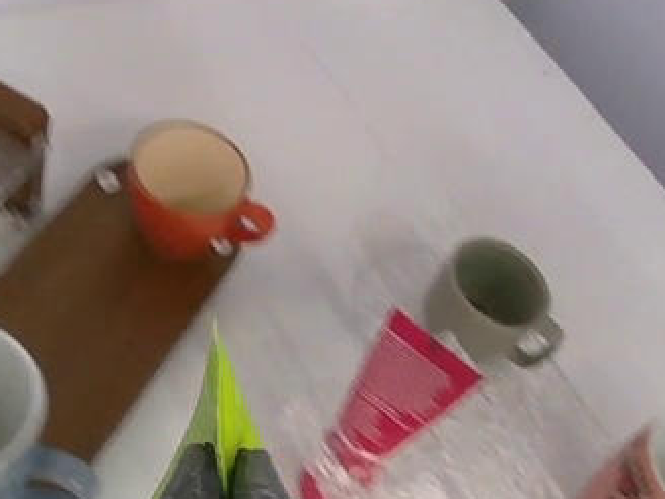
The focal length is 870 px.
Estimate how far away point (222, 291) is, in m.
0.529
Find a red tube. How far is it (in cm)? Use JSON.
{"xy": [416, 376], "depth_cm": 36.3}
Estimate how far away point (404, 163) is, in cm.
62.9
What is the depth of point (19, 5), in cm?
60.3
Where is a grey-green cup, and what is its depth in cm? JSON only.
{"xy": [489, 299], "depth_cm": 54.0}
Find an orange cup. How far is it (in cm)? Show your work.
Pixel: (189, 177)
Opposite edges: (136, 217), (245, 163)
Apparent size = sqrt((245 - 136)^2 + (217 - 163)^2) = 122 px
True size: about 6.8 cm
Distance = focal length * true size / apparent size = 870 * 6.8 / 122 = 48.5 cm
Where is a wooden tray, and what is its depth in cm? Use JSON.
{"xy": [94, 301], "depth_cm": 47.5}
